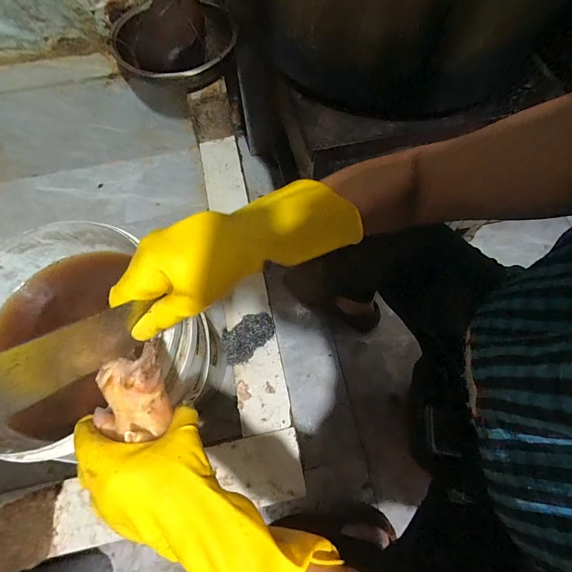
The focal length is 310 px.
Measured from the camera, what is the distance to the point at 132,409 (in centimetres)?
29.0

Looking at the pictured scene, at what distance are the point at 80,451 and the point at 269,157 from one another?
1.02 m

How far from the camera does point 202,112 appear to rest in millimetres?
750

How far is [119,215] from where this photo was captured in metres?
0.89

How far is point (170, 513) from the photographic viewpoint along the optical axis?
0.812ft

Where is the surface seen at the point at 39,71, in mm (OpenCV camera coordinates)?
(-610, -530, 767)

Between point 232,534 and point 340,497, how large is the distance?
1.836 ft

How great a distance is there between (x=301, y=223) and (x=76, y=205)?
0.91 meters

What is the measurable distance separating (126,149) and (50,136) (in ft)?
0.62

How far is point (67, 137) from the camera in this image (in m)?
0.88

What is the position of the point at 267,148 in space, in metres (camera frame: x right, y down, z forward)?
(-0.061, -0.466, 1.050)

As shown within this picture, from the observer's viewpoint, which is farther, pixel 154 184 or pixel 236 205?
pixel 154 184

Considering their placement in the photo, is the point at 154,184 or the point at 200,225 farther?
the point at 154,184

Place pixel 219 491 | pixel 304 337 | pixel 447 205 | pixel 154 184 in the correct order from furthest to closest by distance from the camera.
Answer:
pixel 154 184, pixel 304 337, pixel 447 205, pixel 219 491

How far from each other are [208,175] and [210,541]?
706 millimetres

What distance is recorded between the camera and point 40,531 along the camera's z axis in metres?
0.48

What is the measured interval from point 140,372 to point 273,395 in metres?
0.31

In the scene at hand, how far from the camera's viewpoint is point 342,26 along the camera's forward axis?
0.43 meters

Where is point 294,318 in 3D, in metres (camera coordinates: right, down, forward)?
(0.023, 0.089, 0.851)

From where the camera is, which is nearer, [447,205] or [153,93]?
[447,205]

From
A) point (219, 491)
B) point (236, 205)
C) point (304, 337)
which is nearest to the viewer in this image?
point (219, 491)

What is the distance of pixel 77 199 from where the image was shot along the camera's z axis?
3.041 feet

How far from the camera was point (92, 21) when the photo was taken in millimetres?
755
